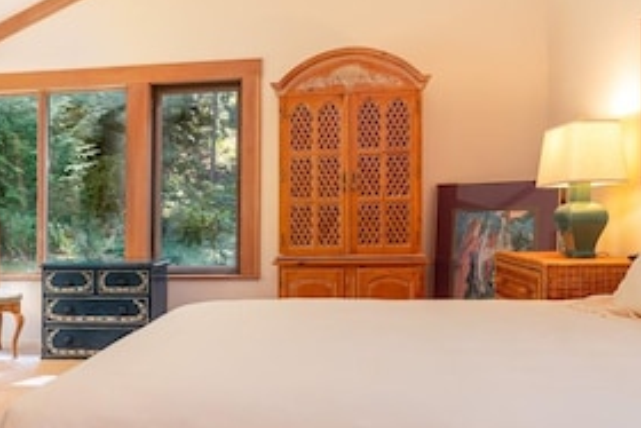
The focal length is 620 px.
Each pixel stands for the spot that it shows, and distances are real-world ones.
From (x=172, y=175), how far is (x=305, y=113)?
4.17 ft

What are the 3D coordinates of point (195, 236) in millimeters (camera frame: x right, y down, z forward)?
(-998, 189, 4774)

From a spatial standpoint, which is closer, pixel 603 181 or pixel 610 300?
pixel 610 300

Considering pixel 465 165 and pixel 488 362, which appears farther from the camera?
pixel 465 165

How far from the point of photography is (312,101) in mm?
4270

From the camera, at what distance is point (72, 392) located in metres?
1.16

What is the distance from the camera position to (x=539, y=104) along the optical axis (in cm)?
457

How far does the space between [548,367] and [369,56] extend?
318 cm

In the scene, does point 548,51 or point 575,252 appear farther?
point 548,51

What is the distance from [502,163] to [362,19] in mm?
1429

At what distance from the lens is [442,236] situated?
4436 millimetres

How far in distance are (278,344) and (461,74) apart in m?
3.47

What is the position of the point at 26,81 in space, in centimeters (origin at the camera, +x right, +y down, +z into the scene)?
(-238, -106, 481)

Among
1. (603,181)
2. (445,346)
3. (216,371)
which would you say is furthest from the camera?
(603,181)

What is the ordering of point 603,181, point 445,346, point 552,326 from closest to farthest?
point 445,346
point 552,326
point 603,181

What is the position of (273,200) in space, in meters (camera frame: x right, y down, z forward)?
(-0.38, -0.09, 4.65)

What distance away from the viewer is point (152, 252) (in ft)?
15.6

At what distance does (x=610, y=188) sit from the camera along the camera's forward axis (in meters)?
3.53

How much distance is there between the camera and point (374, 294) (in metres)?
4.14

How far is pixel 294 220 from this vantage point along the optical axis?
424 centimetres

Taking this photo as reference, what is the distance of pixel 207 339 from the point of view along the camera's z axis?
1.62 metres

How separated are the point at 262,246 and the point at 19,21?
2.63m

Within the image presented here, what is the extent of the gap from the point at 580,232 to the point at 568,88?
1.35m
